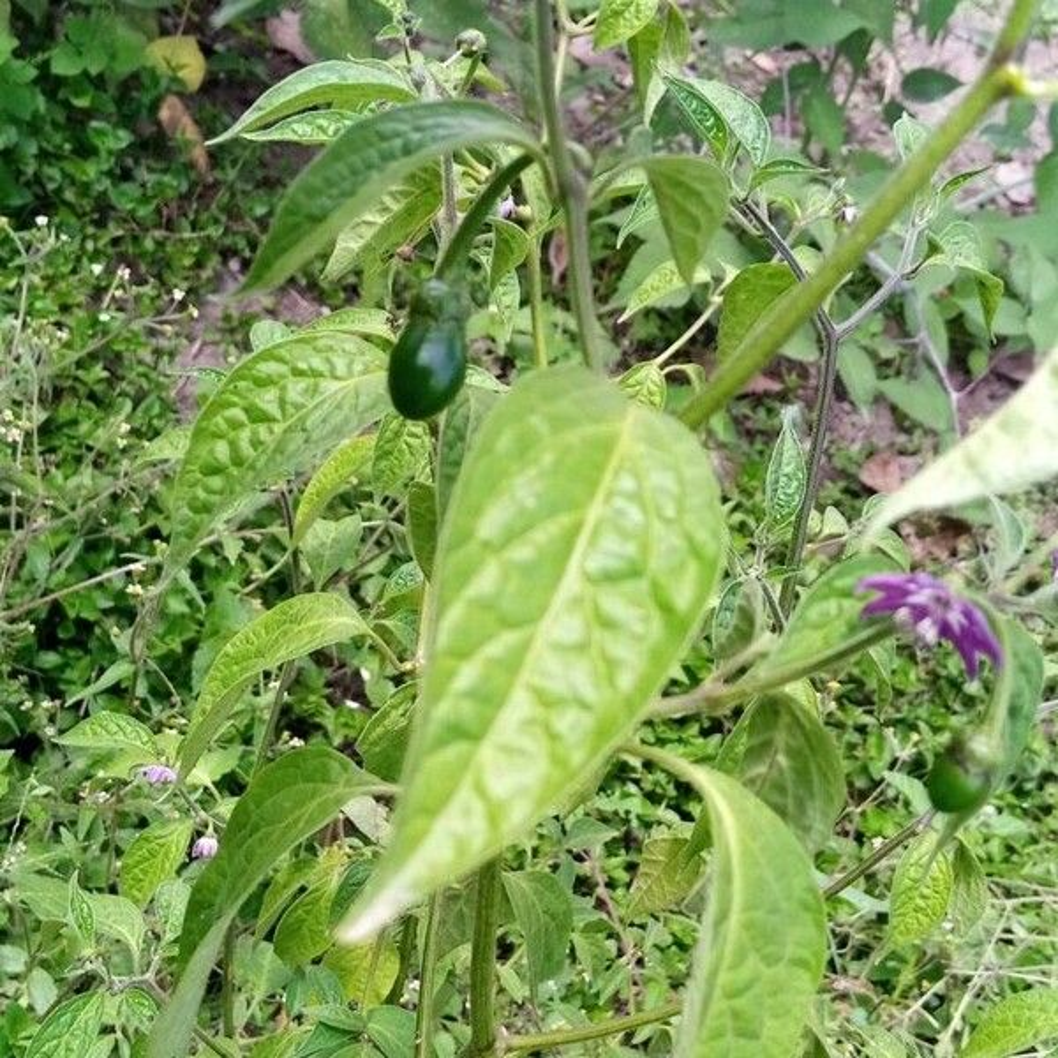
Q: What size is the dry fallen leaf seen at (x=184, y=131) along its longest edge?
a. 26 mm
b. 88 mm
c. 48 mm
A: c
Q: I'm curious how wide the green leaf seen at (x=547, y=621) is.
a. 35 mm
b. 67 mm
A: a
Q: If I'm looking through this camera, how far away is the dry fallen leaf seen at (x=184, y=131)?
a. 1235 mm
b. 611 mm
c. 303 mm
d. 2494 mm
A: a
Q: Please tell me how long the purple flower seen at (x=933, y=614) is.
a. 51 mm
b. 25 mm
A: b
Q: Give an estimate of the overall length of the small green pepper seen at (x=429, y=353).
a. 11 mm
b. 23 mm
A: b
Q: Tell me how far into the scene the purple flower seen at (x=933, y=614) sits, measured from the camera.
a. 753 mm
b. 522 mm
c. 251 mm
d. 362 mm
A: d
